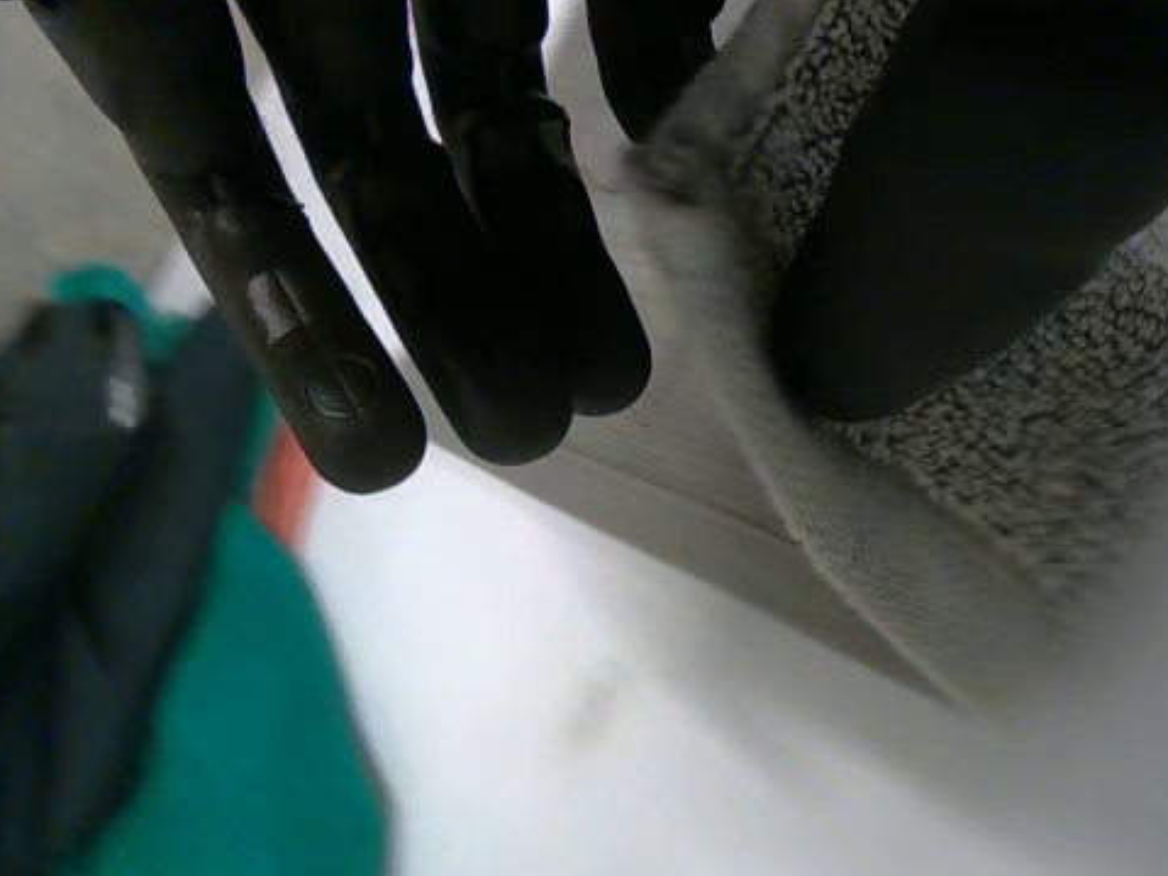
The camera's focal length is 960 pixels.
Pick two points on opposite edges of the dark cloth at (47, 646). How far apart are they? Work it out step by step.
True span ~ 25.1 cm
Opposite edges: (47, 308), (47, 874)
Span in the image = 874 - 308 = 566 px
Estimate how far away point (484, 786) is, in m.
0.30
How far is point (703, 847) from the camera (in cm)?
25.9
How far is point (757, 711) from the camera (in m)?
0.26
